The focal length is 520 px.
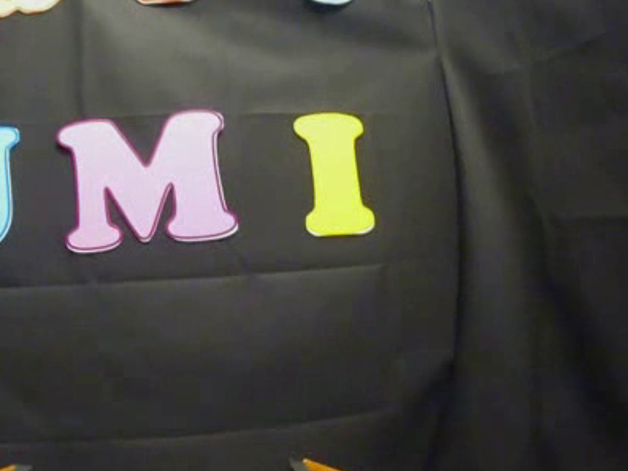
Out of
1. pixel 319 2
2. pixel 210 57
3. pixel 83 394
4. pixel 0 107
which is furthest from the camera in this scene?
pixel 319 2

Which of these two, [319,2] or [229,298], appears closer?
[229,298]

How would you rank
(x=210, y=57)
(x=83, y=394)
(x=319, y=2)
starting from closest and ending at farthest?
(x=83, y=394) → (x=210, y=57) → (x=319, y=2)

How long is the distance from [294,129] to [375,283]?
0.419m

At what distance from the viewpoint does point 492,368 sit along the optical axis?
1.060 metres

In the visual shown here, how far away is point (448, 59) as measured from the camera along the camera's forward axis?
4.227ft

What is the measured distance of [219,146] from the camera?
3.521ft

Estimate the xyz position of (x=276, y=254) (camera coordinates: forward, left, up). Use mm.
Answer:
(1039, 73, -43)

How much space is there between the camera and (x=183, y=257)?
0.973 metres

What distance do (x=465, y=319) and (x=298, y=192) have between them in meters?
0.497

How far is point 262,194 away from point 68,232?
402 millimetres

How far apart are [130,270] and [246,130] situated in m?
0.429

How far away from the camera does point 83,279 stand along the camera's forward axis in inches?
35.38

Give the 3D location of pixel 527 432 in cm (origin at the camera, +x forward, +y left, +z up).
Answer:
(95.1, -47.3, -44.2)

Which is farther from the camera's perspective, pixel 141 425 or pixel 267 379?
pixel 267 379

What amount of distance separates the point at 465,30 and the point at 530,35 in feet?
0.756

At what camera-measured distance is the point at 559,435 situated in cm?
88.0

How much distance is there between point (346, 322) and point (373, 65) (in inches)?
28.46

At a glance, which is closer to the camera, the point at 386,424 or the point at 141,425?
the point at 141,425

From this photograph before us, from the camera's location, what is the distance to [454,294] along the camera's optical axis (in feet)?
3.834

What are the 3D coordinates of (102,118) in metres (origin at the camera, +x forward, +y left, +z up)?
(1.019, 0.438, 0.295)

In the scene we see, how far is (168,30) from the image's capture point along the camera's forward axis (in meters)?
1.143

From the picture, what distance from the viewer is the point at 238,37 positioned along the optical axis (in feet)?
3.894
